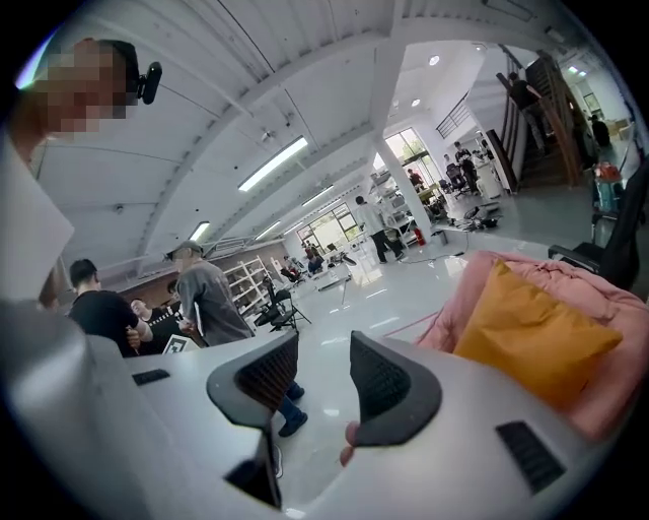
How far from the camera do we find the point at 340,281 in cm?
405.7

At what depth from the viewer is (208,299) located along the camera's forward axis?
0.80 metres

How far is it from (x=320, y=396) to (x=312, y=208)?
4.53 metres

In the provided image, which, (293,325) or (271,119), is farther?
(293,325)

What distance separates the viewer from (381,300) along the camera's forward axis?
219.0cm

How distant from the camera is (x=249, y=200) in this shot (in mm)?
3358

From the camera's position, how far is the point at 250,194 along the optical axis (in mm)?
3115

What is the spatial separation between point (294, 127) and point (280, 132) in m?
0.23

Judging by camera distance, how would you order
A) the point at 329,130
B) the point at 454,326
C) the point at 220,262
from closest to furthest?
the point at 454,326 < the point at 329,130 < the point at 220,262

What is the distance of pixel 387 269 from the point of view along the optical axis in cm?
311.4

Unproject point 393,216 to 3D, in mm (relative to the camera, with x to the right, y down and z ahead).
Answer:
(1752, -1025, 3607)

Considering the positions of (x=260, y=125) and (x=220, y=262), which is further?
(x=220, y=262)

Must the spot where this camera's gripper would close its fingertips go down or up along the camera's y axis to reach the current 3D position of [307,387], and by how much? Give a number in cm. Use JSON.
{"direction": "down", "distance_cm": 126.9}

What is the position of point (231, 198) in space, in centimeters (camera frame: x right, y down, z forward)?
(-191.7, -121.5, 276.6)

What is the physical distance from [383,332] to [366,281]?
164.0cm

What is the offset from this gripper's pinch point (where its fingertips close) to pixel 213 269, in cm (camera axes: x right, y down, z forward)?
(-77.5, 3.3, 83.1)

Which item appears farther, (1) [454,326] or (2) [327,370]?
(2) [327,370]

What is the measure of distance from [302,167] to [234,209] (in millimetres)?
1923

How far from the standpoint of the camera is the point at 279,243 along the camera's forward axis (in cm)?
480.7

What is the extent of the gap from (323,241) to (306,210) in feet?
3.63

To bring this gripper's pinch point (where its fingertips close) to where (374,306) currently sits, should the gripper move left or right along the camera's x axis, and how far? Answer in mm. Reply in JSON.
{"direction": "right", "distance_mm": 744}

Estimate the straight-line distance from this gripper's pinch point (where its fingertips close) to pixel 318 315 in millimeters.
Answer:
2913

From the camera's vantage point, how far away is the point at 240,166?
2.06 metres

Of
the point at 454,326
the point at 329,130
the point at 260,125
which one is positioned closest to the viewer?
the point at 454,326

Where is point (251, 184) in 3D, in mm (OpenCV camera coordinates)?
(-1094, -1101, 2054)

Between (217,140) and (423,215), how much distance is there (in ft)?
12.45

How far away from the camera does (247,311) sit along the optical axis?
427.3 centimetres
